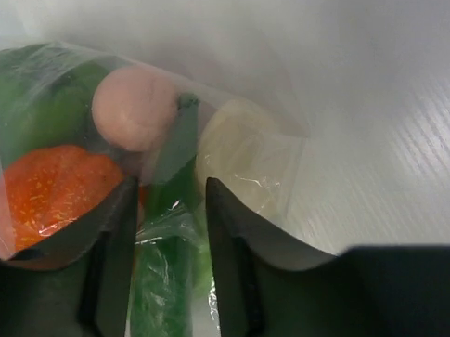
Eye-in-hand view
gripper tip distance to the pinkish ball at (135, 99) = 4.9 cm
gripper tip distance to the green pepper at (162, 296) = 5.5 cm
